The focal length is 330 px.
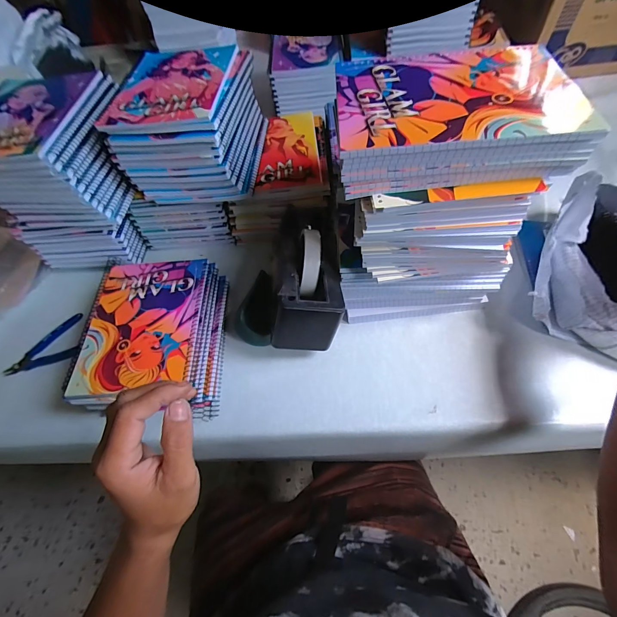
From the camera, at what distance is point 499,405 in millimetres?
400

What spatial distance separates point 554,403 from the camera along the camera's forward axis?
39.9 centimetres

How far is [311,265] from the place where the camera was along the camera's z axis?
0.39 meters

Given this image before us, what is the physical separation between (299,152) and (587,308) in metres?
0.45

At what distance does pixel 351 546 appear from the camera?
395mm

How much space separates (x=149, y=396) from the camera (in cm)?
22.6

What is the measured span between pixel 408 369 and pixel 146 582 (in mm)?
343

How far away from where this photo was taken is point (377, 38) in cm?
68.4

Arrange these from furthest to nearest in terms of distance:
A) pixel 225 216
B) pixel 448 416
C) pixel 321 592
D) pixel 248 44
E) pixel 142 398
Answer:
1. pixel 248 44
2. pixel 225 216
3. pixel 448 416
4. pixel 321 592
5. pixel 142 398

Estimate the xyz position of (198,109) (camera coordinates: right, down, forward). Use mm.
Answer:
(-132, -241, 398)

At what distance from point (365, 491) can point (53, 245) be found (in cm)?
61.8

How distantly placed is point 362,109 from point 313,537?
47.6 cm

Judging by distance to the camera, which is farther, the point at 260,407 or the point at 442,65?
the point at 260,407

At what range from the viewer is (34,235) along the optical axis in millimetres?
514

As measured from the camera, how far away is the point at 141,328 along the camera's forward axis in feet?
1.40

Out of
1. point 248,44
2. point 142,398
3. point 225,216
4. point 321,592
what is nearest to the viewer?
point 142,398

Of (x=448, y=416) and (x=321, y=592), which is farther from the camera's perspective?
(x=448, y=416)

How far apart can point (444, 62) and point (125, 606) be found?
53.1 cm

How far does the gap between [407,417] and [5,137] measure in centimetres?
60.2

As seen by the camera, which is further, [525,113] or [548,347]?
[548,347]

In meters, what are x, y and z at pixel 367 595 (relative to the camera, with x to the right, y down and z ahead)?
(0.049, 0.242, 0.277)

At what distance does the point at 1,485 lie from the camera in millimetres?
1163

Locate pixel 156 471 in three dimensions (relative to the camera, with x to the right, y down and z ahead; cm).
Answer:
(-10.5, 11.2, 22.7)
